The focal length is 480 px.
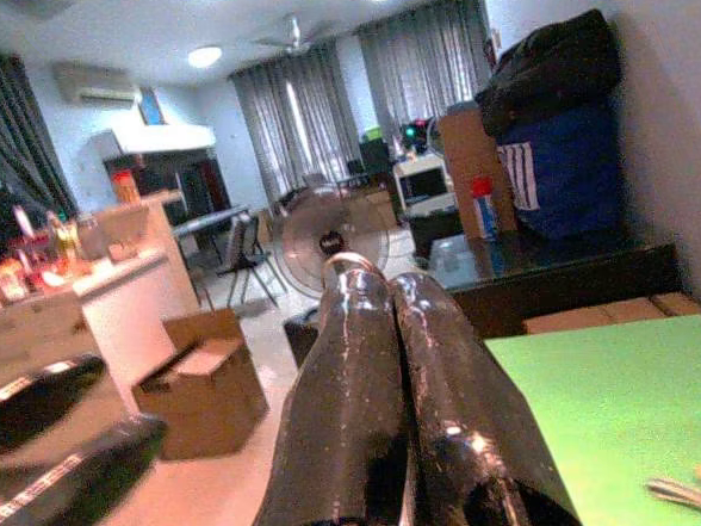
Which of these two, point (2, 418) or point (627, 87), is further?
point (627, 87)

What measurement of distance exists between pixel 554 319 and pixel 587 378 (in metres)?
0.375

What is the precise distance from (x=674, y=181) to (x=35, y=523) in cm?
100.9

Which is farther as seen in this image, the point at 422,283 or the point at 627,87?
the point at 627,87

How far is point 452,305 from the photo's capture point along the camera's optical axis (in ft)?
0.266

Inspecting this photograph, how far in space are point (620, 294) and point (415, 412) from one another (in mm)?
1061

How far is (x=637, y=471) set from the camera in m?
0.445

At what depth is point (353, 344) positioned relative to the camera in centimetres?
6.8

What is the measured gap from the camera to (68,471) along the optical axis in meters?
0.158

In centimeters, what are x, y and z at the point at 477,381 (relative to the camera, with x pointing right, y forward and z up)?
(1.6, 6.3, -1.5)

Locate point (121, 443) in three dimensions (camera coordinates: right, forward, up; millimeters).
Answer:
(-81, 169, -63)

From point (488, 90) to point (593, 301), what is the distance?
1.769ft

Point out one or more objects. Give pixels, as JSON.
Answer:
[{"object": "cardboard box", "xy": [208, 382]}, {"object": "fan", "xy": [324, 239]}]

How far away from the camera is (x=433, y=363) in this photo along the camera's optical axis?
0.216 ft

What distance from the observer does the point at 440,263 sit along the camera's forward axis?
121.2cm

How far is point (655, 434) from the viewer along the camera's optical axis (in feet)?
1.573

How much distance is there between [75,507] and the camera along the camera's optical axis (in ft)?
0.516

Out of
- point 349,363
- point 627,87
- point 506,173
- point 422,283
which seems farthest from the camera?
point 506,173
